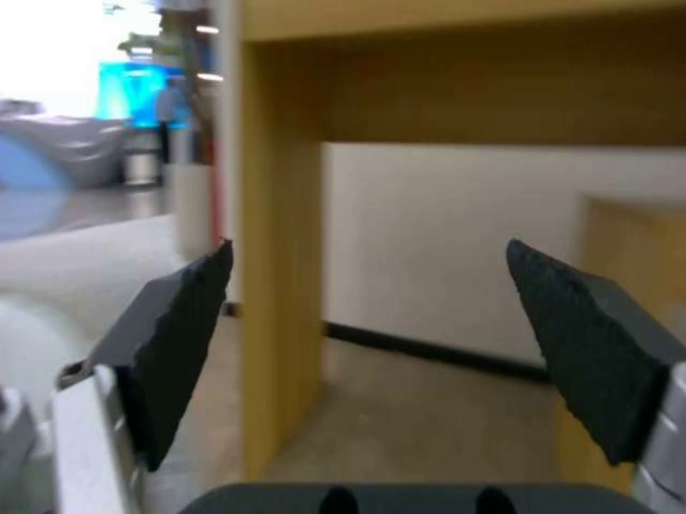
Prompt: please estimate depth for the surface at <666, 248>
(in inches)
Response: 18.4 inches

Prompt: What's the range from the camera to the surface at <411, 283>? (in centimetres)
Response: 123.8 centimetres

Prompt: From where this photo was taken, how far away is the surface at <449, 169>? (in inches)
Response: 44.9 inches

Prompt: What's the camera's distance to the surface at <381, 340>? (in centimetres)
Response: 130.7 centimetres

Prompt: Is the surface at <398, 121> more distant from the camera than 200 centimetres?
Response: nope

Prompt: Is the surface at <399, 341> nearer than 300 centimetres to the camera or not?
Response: yep

